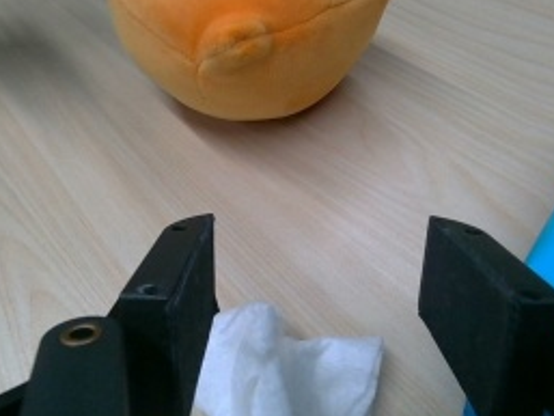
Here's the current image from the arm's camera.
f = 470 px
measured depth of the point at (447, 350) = 9.1 cm
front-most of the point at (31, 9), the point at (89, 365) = the point at (89, 365)
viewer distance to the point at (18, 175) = 25.6 cm
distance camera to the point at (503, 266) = 7.8 cm
